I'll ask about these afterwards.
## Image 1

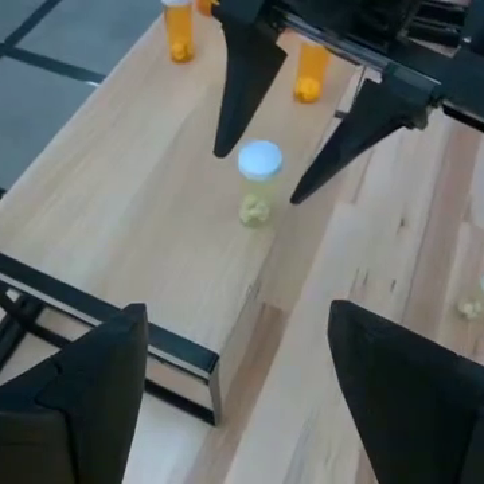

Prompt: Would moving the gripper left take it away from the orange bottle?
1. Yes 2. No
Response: 2

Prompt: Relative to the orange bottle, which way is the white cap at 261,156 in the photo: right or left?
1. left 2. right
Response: 2

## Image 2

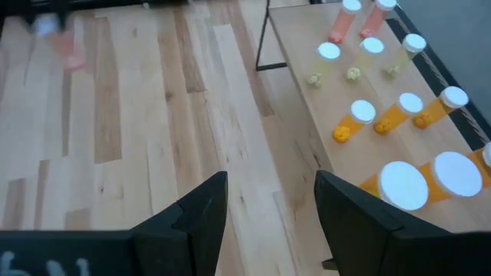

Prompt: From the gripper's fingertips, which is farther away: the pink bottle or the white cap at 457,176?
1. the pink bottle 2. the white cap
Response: 1

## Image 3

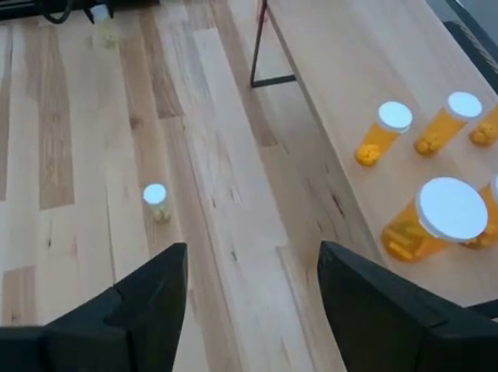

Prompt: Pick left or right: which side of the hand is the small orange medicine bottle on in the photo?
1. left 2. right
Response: 2

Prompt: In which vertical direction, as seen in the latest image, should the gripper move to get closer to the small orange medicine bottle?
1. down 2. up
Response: 2

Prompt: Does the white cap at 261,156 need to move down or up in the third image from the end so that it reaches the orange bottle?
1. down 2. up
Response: 2

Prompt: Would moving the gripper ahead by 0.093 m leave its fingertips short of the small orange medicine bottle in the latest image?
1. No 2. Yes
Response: 2

